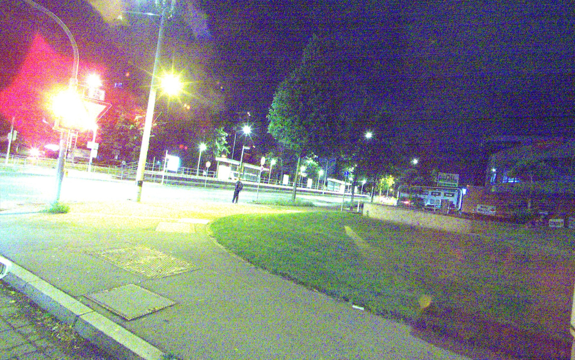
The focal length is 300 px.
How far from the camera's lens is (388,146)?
37.1 m

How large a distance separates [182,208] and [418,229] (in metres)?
9.34

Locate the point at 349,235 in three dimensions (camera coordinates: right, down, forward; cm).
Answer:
(134, 101, 651)

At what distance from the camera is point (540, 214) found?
10.8m

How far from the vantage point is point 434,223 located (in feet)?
24.9

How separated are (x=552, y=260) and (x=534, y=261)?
1.56ft

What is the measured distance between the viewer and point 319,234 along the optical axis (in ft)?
21.9

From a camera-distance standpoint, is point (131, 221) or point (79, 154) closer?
point (131, 221)

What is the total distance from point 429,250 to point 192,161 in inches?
2185

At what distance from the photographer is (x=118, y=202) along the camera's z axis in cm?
1245

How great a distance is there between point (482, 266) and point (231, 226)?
19.7 feet

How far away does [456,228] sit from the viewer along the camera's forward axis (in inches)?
300

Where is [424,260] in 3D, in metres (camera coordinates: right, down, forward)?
(2.45, 1.26, 5.35)

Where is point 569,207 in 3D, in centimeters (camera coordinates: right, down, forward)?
(4736, 318, 4987)

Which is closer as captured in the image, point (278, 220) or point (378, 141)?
point (278, 220)

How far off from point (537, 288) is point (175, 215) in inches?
375

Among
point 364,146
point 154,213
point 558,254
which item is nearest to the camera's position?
point 558,254

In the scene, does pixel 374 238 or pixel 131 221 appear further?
pixel 131 221

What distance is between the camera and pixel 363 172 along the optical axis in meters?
37.6

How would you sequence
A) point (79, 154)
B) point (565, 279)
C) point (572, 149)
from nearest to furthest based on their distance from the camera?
point (565, 279)
point (572, 149)
point (79, 154)

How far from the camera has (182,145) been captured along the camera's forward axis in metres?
63.8

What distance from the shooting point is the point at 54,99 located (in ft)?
139

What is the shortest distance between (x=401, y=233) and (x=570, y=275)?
9.22 ft
